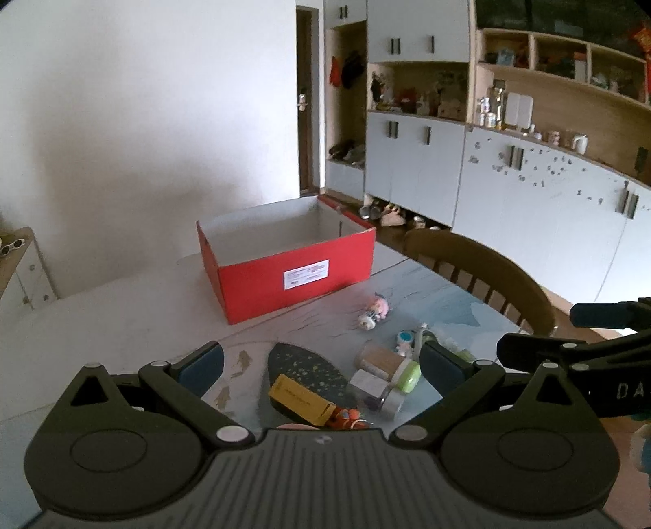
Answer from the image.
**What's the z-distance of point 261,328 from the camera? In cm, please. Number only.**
46.4

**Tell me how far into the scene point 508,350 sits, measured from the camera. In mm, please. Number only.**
133

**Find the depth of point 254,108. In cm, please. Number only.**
118.0

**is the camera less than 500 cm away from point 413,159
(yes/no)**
yes

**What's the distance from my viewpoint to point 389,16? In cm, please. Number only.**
179.1

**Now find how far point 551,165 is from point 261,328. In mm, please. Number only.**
1851

